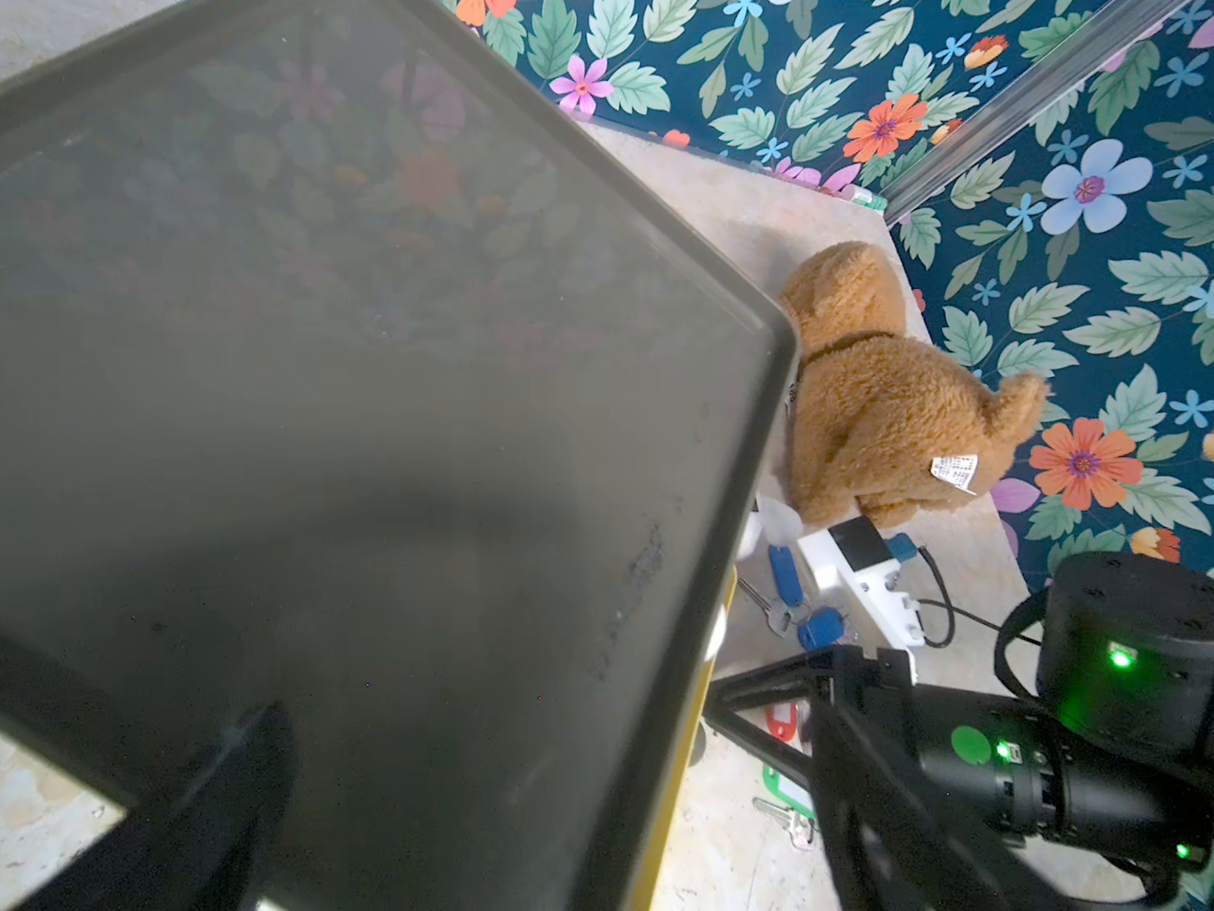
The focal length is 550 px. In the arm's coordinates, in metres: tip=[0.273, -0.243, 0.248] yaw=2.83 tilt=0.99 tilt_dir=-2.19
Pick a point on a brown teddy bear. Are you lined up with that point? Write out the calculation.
Brown teddy bear: at (892, 407)
Spot straight below the gripper: (502, 727)
Error right in the picture ≈ 0.329 m
Error up in the picture ≈ 0.189 m
Picture right, in the arm's axes = (cos(yaw), sin(yaw)) = (cos(2.83), sin(2.83)) = (-0.952, 0.307)
Picture up, in the arm's axes = (-sin(yaw), cos(yaw)) = (-0.307, -0.952)
Move = error right × picture right + error up × picture up = 0.329 × (-0.952, 0.307) + 0.189 × (-0.307, -0.952) = (-0.371, -0.079) m
New position = tip + move = (0.273, -0.243) + (-0.371, -0.079) = (-0.098, -0.322) m
Distance to move = √((-0.371)² + (-0.079)²) = 0.379 m
Lined up (within 0.02 m)? 0.379 ≥ 0.02, so no
